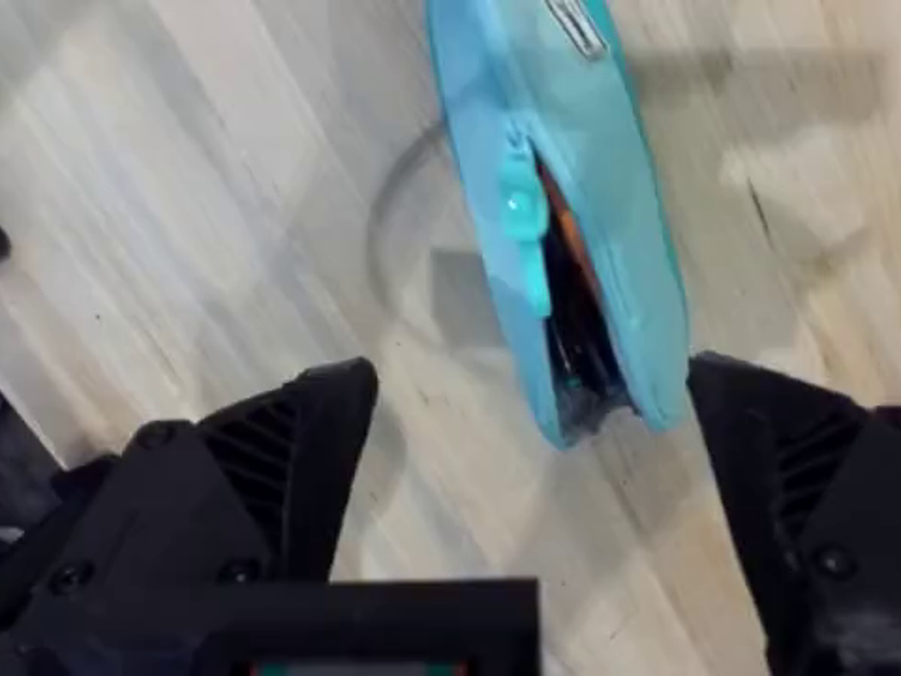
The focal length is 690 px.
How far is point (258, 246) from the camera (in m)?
0.376
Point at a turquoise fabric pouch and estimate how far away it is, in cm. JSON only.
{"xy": [560, 181], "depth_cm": 25.1}
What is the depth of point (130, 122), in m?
0.358
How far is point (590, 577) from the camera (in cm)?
43.4
